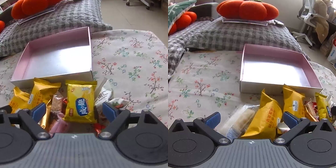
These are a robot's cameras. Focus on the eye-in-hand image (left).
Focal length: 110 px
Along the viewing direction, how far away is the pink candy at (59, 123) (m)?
0.191m.
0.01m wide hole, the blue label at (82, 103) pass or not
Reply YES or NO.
NO
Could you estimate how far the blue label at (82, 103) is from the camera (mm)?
Close to 185mm.
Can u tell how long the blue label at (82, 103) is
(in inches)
It's 1.3in long.
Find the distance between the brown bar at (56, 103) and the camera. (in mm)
I'd say 213mm.
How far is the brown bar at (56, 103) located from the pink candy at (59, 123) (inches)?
About 1.6in.
